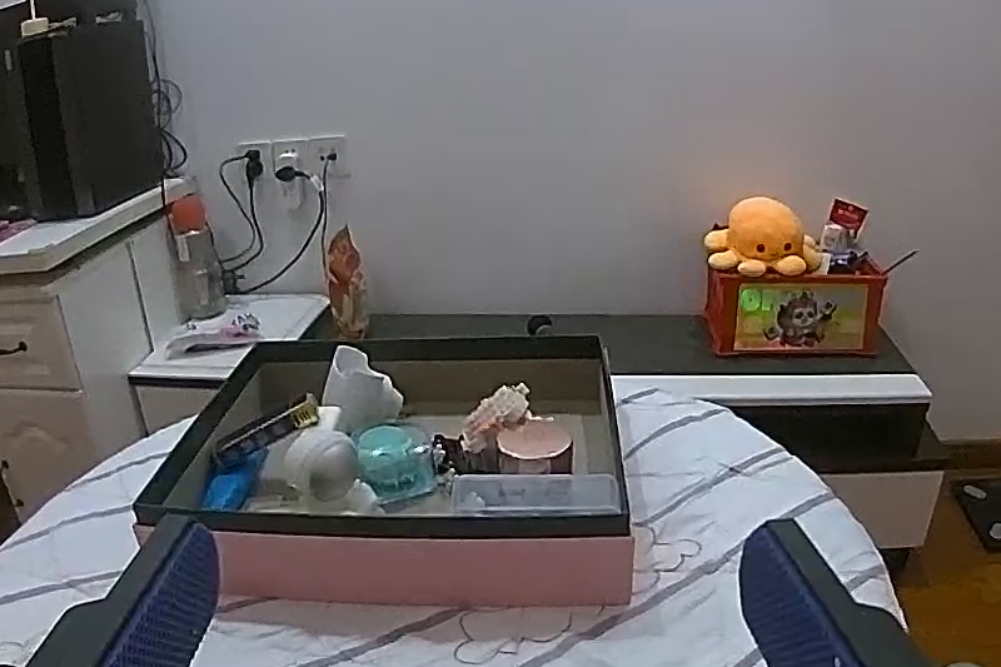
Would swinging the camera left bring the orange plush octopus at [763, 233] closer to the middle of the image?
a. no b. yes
a.
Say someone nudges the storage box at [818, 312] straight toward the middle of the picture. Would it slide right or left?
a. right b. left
b.
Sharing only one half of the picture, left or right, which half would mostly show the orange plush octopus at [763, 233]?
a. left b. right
b.
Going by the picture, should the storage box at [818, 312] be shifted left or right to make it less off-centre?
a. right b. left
b.
